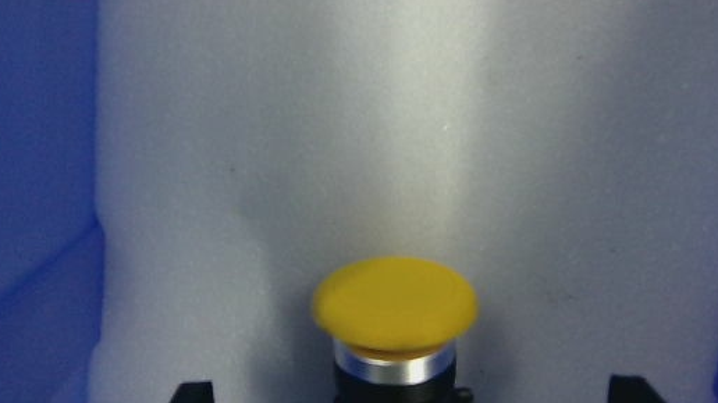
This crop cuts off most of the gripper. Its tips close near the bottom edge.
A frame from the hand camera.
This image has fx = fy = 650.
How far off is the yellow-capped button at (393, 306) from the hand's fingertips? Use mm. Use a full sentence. The yellow-capped button at (393, 306) lies roughly 25 millimeters from the fingertips.
